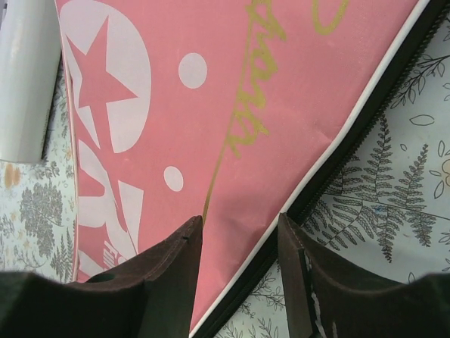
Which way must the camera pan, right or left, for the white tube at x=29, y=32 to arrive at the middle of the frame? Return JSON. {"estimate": "left"}
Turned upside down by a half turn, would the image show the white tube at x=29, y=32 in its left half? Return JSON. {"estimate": "no"}
